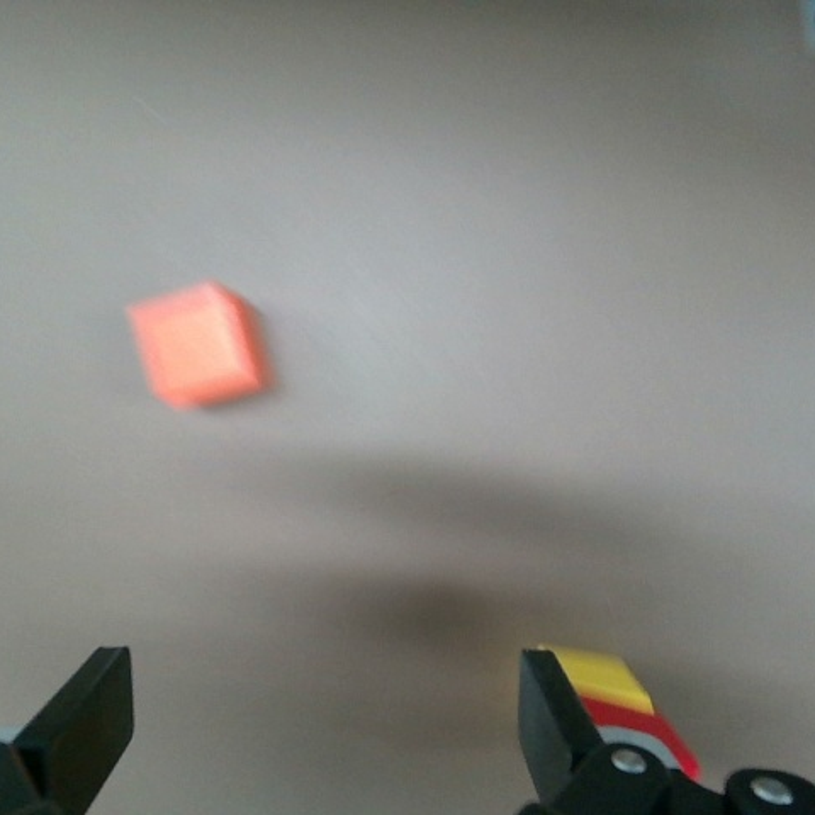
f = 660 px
For the TCP to aim directly at the yellow block, the required in-plane correction is 13.6 centimeters right and 9.5 centimeters down.
